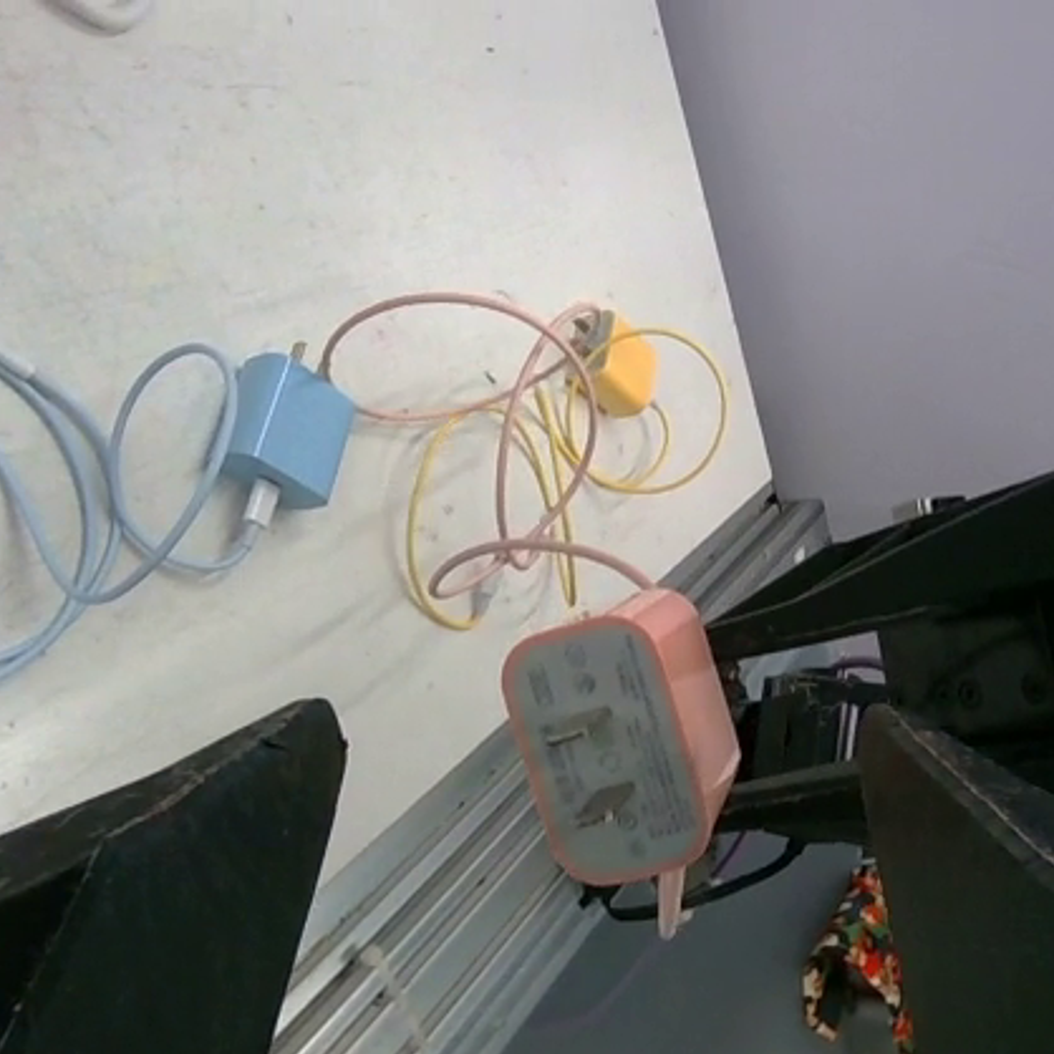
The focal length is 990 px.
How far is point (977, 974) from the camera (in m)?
0.098
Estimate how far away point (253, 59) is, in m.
0.376
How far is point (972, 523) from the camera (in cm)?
18.0
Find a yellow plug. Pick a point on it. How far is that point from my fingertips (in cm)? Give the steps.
Where the fingertips would meet: at (596, 726), depth ≈ 14.9 cm
Yellow plug: at (619, 359), depth ≈ 52.9 cm
Ahead = object depth - fingertip depth = 52.9 - 14.9 = 38.0 cm
Right of the fingertips ≈ -0.1 cm
Down from the fingertips ≈ -15.3 cm
Distance = √(ahead² + right² + down²) = √(38.0² + (-0.1)² + (-15.3)²) = 41.0 cm
